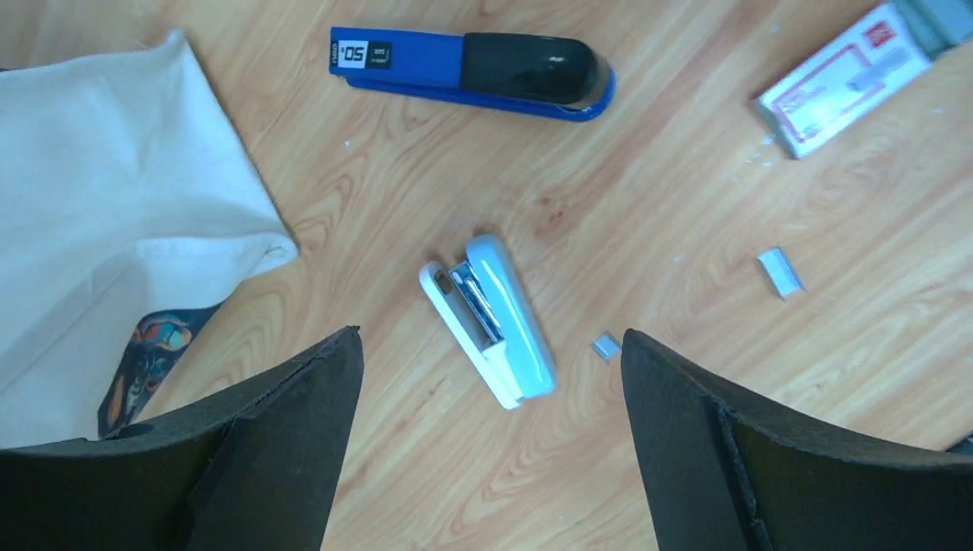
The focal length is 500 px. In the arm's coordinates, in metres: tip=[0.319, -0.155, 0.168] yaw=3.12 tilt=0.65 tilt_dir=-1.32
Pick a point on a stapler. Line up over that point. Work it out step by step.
Stapler: at (474, 292)
Going straight down, the gripper lands at: (545, 241)
Gap right in the picture ≈ -0.038 m
Gap up in the picture ≈ -0.028 m
Picture right, in the arm's axes = (cos(yaw), sin(yaw)) = (cos(3.12), sin(3.12)) = (-1.000, 0.022)
Picture up, in the arm's axes = (-sin(yaw), cos(yaw)) = (-0.022, -1.000)
Move = gap right * picture right + gap up * picture up = -0.038 * (-1.000, 0.022) + (-0.028) * (-0.022, -1.000) = (0.039, 0.027) m
Goal = tip + move = (0.319, -0.155) + (0.039, 0.027) = (0.358, -0.128) m
Length of the move = sqrt(0.039^2 + 0.027^2) = 0.047 m
Lined up before moving (within 0.02 m)? 0.047 >= 0.02, so no
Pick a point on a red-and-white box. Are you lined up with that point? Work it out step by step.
Red-and-white box: at (873, 60)
Going straight down, the gripper lands at: (545, 241)
Gap right in the picture ≈ 0.157 m
Gap up in the picture ≈ 0.098 m
Picture right, in the arm's axes = (cos(yaw), sin(yaw)) = (cos(3.12), sin(3.12)) = (-1.000, 0.022)
Picture up, in the arm's axes = (-sin(yaw), cos(yaw)) = (-0.022, -1.000)
Move = gap right * picture right + gap up * picture up = 0.157 * (-1.000, 0.022) + 0.098 * (-0.022, -1.000) = (-0.159, -0.095) m
Goal = tip + move = (0.319, -0.155) + (-0.159, -0.095) = (0.160, -0.250) m
Length of the move = sqrt((-0.159)^2 + (-0.095)^2) = 0.185 m
Lined up (within 0.02 m)? 0.185 >= 0.02, so no
